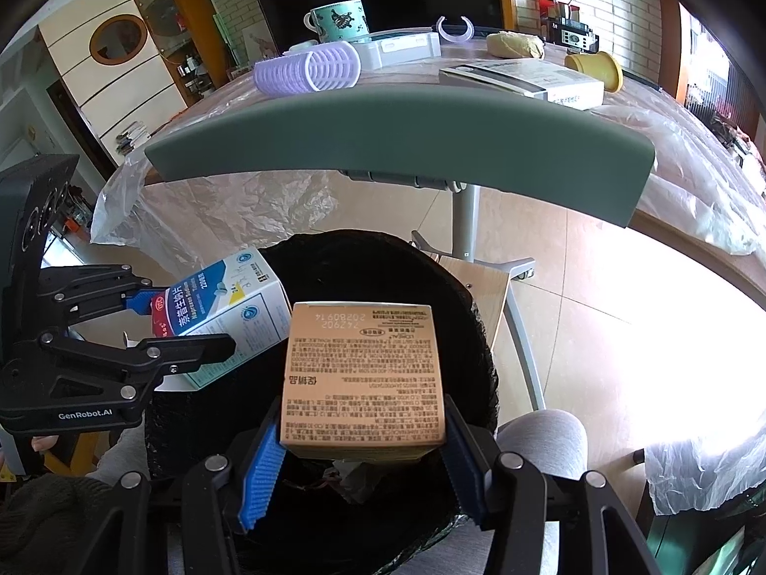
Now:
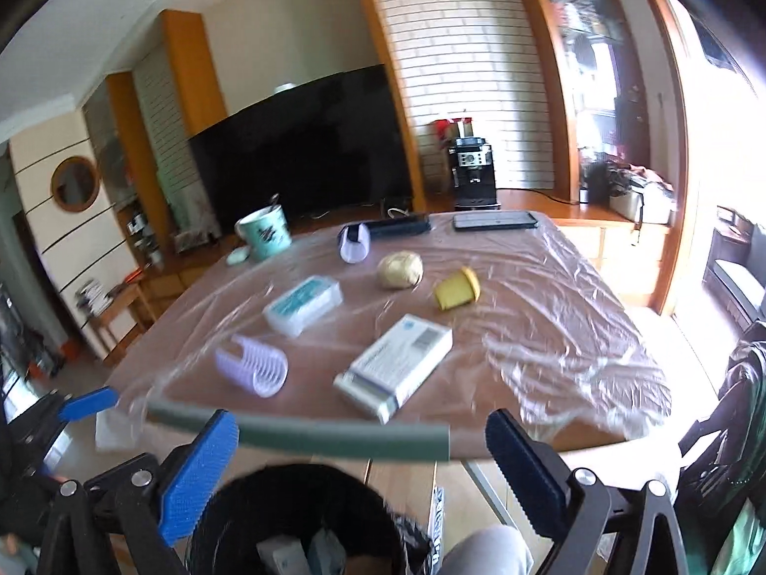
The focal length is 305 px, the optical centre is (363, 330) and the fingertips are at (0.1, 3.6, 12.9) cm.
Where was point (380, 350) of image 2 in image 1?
[508, 64]
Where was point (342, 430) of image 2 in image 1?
[467, 94]
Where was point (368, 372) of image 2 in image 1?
[494, 70]
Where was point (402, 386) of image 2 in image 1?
[554, 90]
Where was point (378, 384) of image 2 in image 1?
[516, 78]
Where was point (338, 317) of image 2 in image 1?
[436, 61]
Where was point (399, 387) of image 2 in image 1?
[550, 89]
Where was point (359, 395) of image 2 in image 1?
[486, 80]
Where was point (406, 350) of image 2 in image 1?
[548, 71]
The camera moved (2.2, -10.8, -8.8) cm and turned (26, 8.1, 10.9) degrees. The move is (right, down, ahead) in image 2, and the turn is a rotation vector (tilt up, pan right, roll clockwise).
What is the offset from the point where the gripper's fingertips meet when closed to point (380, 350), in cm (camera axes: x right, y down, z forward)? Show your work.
Match in image 1: (508, 64)
Lens distortion: too large to triangulate
Depth by eye: about 24.9 cm
Right of the camera = (x - centre x) * depth / focal length = (380 - 363) * 24.9 / 305 = 1.4 cm
Down from the camera = (y - centre y) * depth / focal length = (350 - 330) * 24.9 / 305 = 1.6 cm
From the fingertips = (right, down, depth) - fingertips = (1.4, 1.6, 24.9) - (0.1, 3.6, 12.9) = (1.3, -2.0, 12.0) cm
Between the fingers? no
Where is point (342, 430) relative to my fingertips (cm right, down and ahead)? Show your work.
Match in image 1: (467, 94)
Lens distortion: too large to triangulate
Depth by eye: about 19.4 cm
Right of the camera: about -1.4 cm
Down from the camera: about 6.6 cm
From the fingertips = (right, down, depth) - fingertips = (-1.4, 6.6, 19.4) - (0.1, 3.6, 12.9) = (-1.5, 3.0, 6.5) cm
Between the fingers? no
